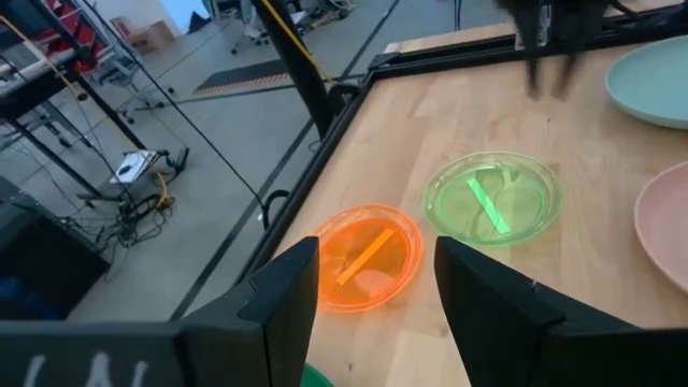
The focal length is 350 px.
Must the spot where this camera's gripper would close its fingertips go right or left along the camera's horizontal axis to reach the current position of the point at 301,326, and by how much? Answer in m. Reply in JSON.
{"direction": "left", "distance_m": 0.021}

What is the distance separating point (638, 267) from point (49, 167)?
15.318 feet

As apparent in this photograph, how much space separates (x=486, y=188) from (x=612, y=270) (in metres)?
0.166

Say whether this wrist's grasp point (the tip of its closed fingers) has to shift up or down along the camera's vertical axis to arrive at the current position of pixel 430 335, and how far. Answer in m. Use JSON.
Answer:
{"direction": "down", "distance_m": 0.117}

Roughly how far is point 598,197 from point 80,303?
264.7 cm

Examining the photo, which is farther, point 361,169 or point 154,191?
point 154,191

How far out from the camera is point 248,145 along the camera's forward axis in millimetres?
2739

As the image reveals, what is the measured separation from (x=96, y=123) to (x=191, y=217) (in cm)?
229.5

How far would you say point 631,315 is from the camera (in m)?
0.294

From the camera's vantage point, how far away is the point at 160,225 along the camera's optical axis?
2.427 meters

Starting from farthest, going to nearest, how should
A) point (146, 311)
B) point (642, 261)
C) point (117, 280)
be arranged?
point (117, 280) → point (146, 311) → point (642, 261)

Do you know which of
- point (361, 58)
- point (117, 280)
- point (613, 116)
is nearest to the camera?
point (613, 116)

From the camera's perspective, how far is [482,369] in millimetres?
78

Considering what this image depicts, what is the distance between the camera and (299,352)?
0.082m

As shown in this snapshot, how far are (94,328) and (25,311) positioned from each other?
256.4 cm

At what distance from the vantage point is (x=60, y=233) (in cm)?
201.5

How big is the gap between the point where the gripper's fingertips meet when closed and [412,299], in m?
0.288

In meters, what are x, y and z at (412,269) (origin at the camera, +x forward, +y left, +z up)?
(0.401, -0.075, -0.083)

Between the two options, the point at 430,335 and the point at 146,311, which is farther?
the point at 146,311

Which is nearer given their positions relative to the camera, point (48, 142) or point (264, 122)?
point (264, 122)

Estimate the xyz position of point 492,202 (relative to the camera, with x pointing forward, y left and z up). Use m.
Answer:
(0.433, -0.183, -0.007)

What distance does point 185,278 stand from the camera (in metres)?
1.951

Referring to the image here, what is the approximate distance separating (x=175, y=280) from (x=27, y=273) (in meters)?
0.765

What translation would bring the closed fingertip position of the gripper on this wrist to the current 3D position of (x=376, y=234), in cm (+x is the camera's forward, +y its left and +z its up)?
(34.9, -3.0, -3.0)

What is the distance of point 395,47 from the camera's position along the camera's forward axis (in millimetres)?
889

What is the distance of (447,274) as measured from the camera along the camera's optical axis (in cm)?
9.6

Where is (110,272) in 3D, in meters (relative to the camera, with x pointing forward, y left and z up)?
(2.237, 1.534, -0.488)
